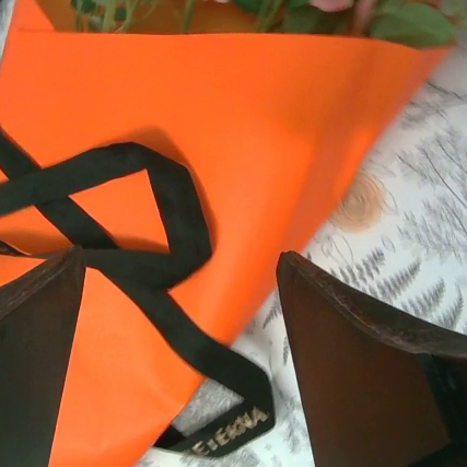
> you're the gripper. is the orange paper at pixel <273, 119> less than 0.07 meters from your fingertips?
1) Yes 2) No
2
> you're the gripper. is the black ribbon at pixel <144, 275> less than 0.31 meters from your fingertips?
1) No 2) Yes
2
